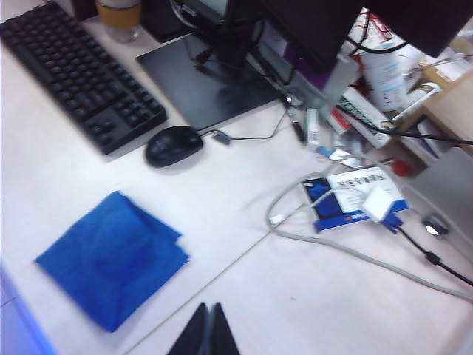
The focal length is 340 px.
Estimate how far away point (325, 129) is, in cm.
71.0
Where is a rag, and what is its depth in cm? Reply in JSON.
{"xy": [111, 259], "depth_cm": 44.9}
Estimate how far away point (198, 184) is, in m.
0.594
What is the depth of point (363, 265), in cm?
57.6
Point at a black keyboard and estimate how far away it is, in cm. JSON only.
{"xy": [82, 73], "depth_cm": 62.3}
